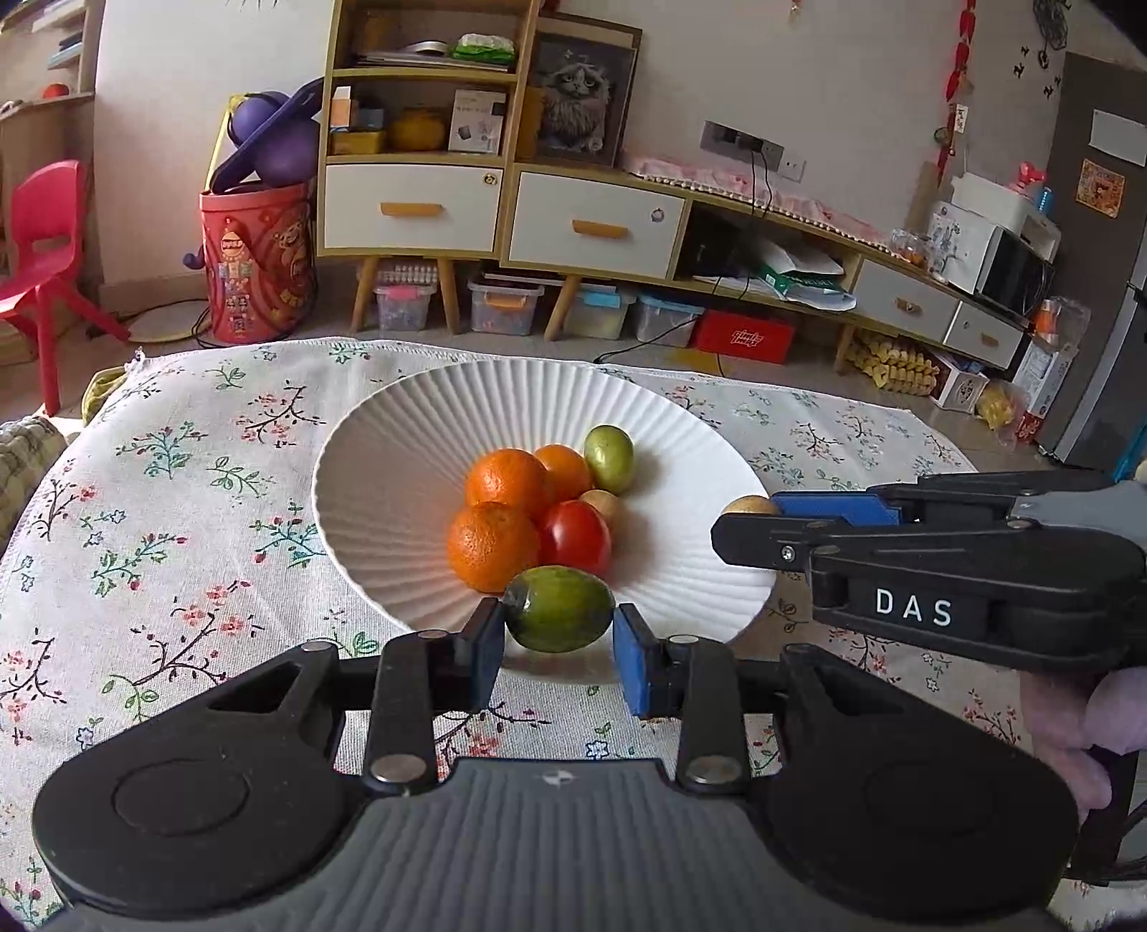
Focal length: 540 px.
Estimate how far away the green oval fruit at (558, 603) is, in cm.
14.9
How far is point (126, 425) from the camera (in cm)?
24.0
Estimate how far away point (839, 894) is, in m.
0.036
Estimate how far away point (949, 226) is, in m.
1.222
